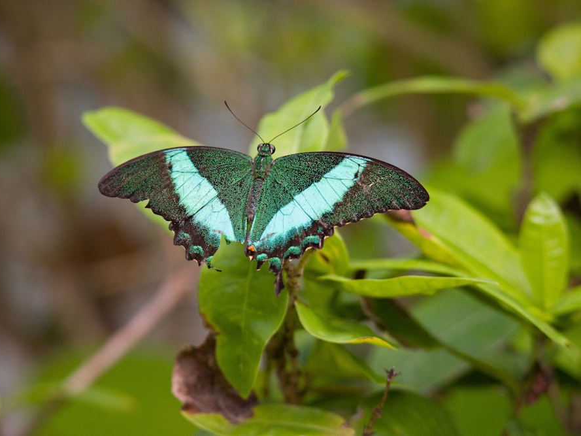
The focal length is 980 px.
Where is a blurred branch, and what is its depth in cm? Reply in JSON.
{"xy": [130, 333], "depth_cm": 35.6}
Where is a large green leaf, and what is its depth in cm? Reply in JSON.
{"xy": [434, 88], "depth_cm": 28.4}
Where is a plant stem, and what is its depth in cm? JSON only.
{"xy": [287, 337], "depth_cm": 23.5}
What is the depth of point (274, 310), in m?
0.22
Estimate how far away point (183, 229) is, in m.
0.25
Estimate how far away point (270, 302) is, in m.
0.22
